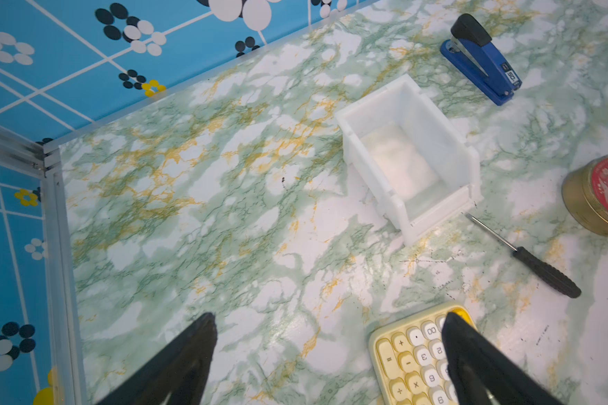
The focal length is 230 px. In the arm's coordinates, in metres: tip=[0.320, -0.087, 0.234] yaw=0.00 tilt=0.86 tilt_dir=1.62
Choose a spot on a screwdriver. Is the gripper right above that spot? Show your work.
Screwdriver: at (544, 270)
Spot straight below the gripper: (331, 306)
Offset right in the picture: about 0.265 m
Offset up in the picture: about 0.035 m
Picture right, in the arm's axes = (cos(yaw), sin(yaw)) = (cos(0.00), sin(0.00)) = (1.000, 0.000)
Picture up, in the arm's axes = (-sin(yaw), cos(yaw)) = (0.000, 1.000)
Move = offset right * picture right + offset up * picture up = 0.265 * (1.000, 0.000) + 0.035 * (0.000, 1.000) = (0.265, 0.035) m
Goal = tip + move = (0.320, -0.087) + (0.265, 0.035) = (0.585, -0.052) m
Length of the move = sqrt(0.265^2 + 0.035^2) = 0.267 m
Lined up (within 0.02 m)? 0.267 >= 0.02, so no
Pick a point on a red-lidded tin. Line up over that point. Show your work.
Red-lidded tin: at (590, 192)
Spot straight below the gripper: (331, 306)
Offset right in the picture: about 0.332 m
Offset up in the picture: about 0.120 m
Picture right, in the arm's axes = (cos(yaw), sin(yaw)) = (cos(0.00), sin(0.00)) = (1.000, 0.000)
Picture up, in the arm's axes = (-sin(yaw), cos(yaw)) = (0.000, 1.000)
Move = offset right * picture right + offset up * picture up = 0.332 * (1.000, 0.000) + 0.120 * (0.000, 1.000) = (0.332, 0.120) m
Goal = tip + move = (0.320, -0.087) + (0.332, 0.120) = (0.652, 0.033) m
Length of the move = sqrt(0.332^2 + 0.120^2) = 0.353 m
Lined up to begin with (within 0.02 m)? 0.353 >= 0.02, so no
